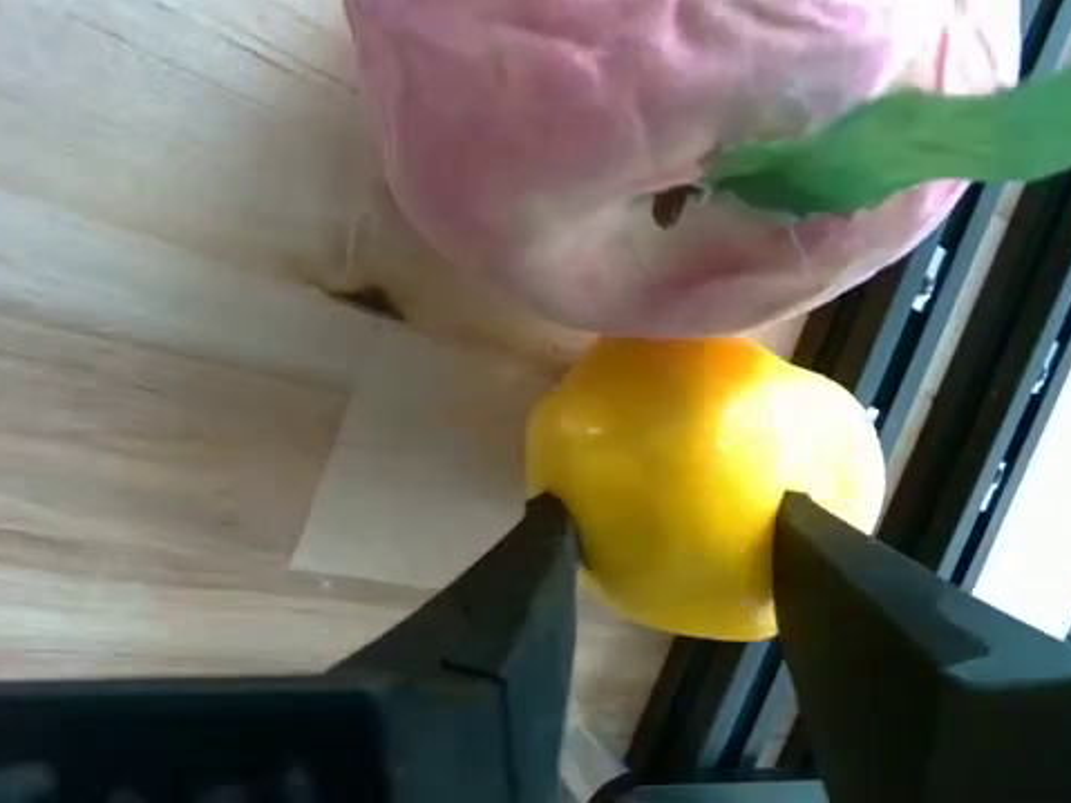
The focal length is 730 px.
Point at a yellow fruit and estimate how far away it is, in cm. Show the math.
Position in the image: (689, 426)
Edges: (596, 582), (796, 368)
Apparent size = √((796 − 596)² + (582 − 368)²) = 293 px
Actual size ≈ 4.2 cm
Depth = focal length × actual size / apparent size = 730 × 4.2 / 293 = 10.5 cm
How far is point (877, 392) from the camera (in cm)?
15.2
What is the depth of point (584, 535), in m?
0.101
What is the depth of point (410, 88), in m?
0.073
